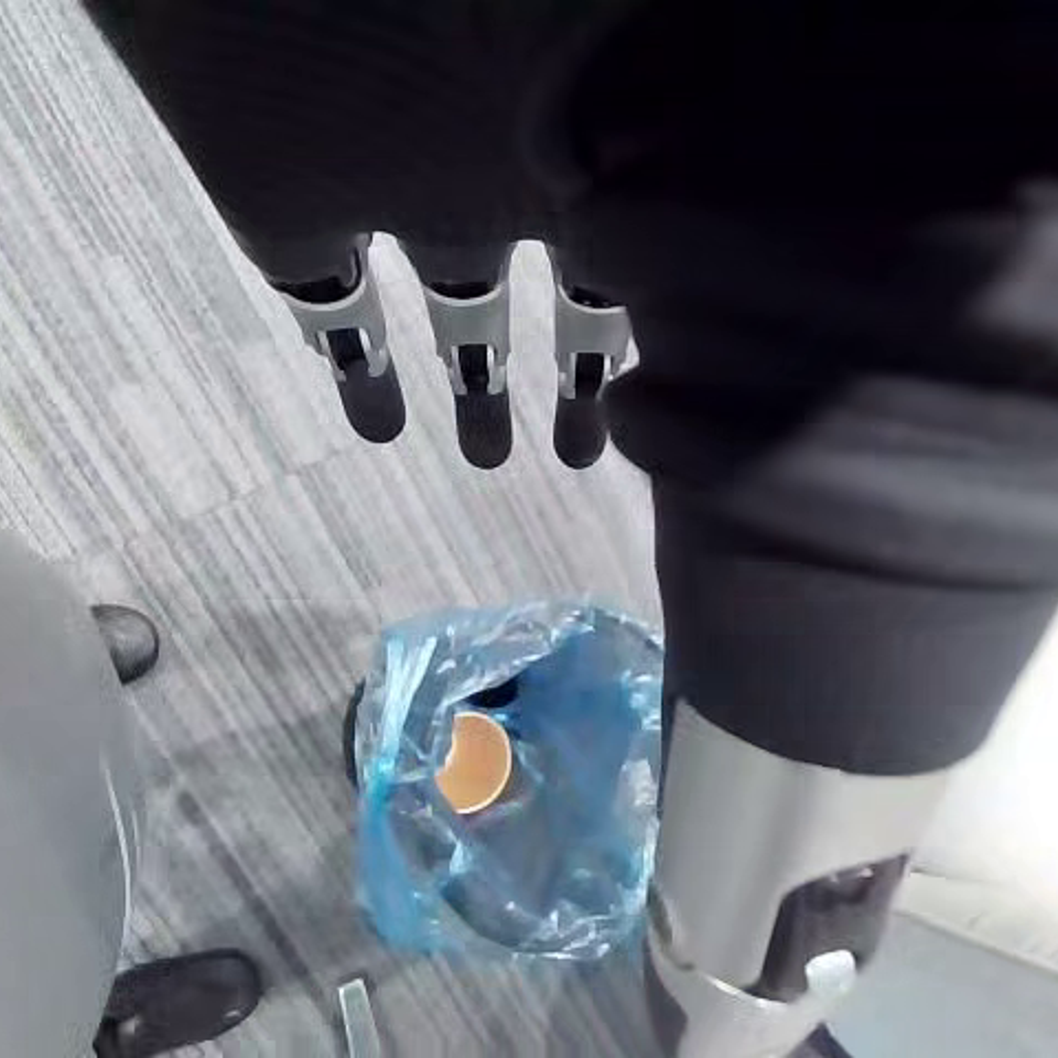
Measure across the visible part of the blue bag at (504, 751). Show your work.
True size ≈ 19.9 cm
Edges: (499, 958), (508, 610)
Apparent size = sqrt((508 - 499)^2 + (958 - 610)^2) = 348 px
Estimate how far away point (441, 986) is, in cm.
62.1
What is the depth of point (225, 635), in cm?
55.1
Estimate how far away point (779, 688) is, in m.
0.062
